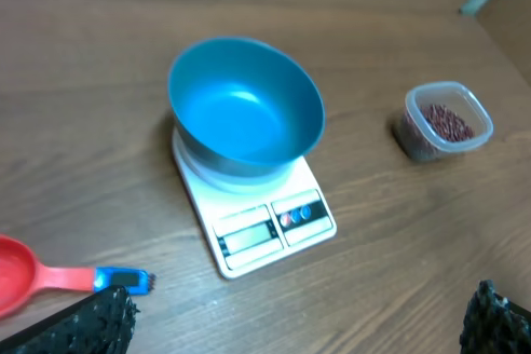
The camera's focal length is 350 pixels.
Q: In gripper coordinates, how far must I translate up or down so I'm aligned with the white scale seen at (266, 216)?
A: Move 14.1 cm down.
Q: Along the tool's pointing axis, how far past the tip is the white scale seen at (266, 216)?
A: Approximately 27.3 cm.
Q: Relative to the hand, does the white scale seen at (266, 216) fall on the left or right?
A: Should be left.
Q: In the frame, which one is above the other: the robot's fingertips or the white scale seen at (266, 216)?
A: In the frame, the white scale seen at (266, 216) is above the robot's fingertips.
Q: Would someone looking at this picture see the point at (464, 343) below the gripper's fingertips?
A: Yes.
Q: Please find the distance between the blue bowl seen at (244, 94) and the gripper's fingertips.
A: Something like 38.3 cm.
